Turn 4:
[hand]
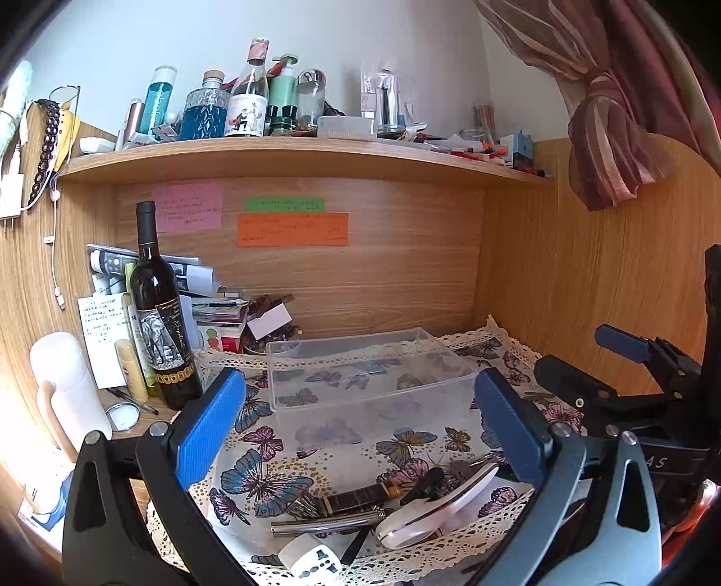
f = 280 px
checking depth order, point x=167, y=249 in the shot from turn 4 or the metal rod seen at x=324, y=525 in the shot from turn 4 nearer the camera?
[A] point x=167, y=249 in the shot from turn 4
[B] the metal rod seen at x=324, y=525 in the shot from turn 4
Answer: B
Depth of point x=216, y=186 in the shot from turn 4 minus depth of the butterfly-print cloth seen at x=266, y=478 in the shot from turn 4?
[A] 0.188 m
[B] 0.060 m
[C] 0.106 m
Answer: A
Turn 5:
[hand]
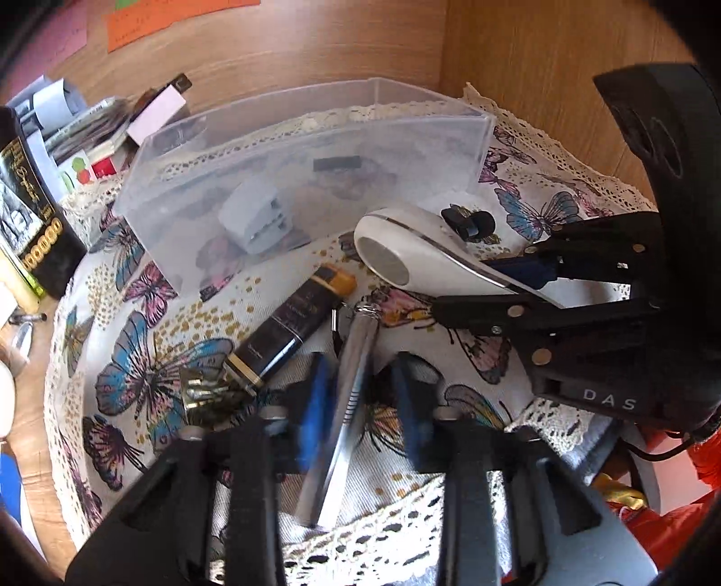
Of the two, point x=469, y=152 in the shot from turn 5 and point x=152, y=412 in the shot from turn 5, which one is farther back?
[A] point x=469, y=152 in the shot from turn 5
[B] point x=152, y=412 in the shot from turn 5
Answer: A
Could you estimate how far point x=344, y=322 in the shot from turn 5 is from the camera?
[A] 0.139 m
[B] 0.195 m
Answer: A
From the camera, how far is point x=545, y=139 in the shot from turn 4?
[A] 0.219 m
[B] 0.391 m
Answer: B
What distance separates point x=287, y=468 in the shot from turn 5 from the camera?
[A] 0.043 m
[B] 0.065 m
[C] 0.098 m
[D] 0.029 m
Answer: B
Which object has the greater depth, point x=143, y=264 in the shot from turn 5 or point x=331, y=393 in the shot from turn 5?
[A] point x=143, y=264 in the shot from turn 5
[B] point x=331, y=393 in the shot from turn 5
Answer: A
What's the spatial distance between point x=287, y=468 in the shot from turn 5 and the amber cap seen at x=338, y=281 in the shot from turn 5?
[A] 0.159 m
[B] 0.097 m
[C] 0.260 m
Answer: B
